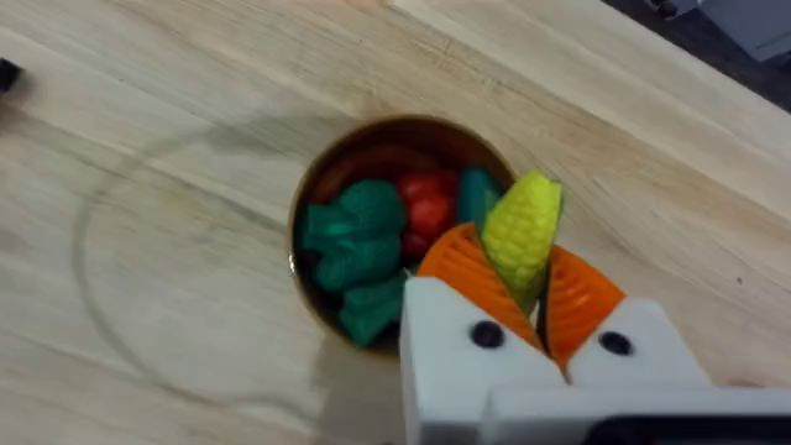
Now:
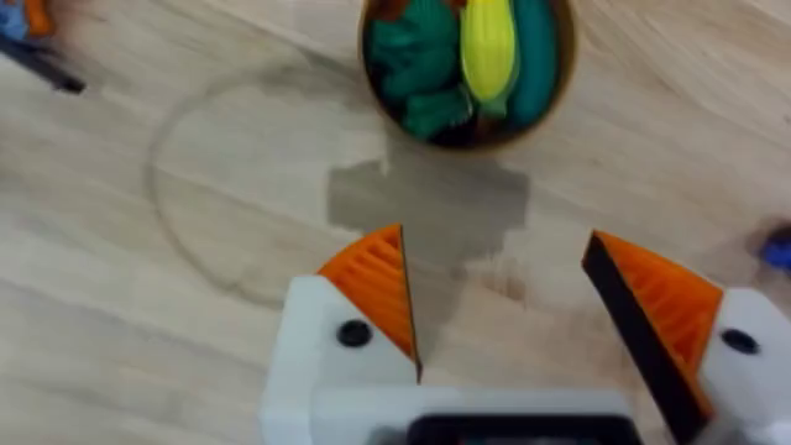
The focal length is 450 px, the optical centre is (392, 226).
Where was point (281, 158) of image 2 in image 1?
[201, 324]
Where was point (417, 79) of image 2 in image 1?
[356, 270]
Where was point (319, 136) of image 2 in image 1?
[248, 299]
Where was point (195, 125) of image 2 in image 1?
[99, 287]
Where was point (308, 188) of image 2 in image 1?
[232, 358]
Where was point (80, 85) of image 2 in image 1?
out of view
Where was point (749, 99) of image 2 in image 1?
[703, 260]
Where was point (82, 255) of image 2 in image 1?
out of view
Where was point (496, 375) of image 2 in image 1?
out of view
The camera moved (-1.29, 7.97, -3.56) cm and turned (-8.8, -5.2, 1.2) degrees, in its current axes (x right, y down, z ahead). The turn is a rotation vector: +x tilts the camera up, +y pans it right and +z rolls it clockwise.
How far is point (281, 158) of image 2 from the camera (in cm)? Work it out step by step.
Match in image 1: (201, 324)
Lens distortion: small
Without the rotation = (201, 324) rotated by (8.8, 5.2, -1.2) degrees = (252, 255)
Disparity in y = 255 - 158 = 97 px
Pixels from centre = 255 - 226 = 29 px
Depth = (focal length · move down - pixels from centre · move ahead) / disparity = (450 · 7.97 - 29 · (-3.56)) / 97 = (3586.5 - (-103.24)) / 97 = 3689.74 / 97 = 38.0 cm
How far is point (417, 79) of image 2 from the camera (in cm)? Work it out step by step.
Match in image 1: (356, 270)
Lens distortion: small
Without the rotation = (356, 270) rotated by (8.8, 5.2, -1.2) degrees = (397, 201)
Disparity in y = 201 - 79 = 122 px
Pixels from centre = 201 - 226 = -25 px
Depth = (focal length · move down - pixels from centre · move ahead) / disparity = (450 · 7.97 - (-25) · (-3.56)) / 122 = (3586.5 - 89) / 122 = 3497.5 / 122 = 28.7 cm
